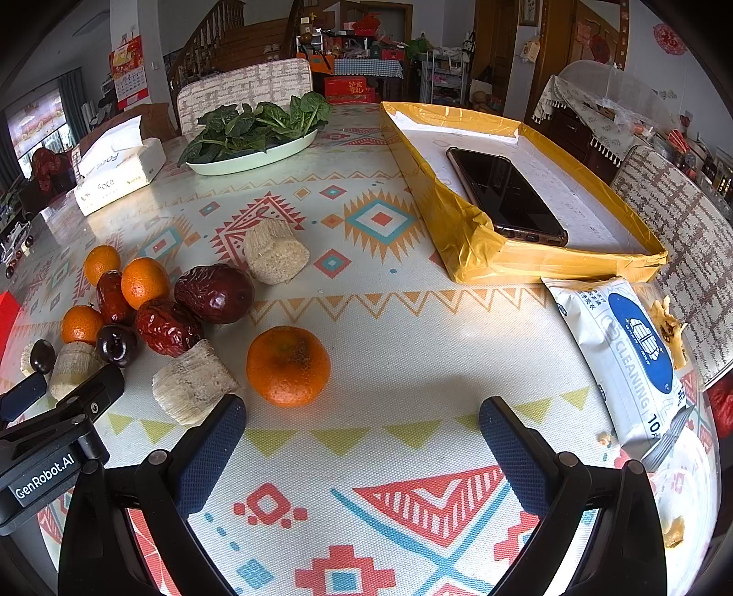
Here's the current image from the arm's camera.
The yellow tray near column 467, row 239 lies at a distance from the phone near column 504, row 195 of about 4.7 in.
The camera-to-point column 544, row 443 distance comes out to 2.7 in.
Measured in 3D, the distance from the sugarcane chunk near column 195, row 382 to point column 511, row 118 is 123.1 in.
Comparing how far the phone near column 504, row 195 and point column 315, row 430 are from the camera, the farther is the phone near column 504, row 195.
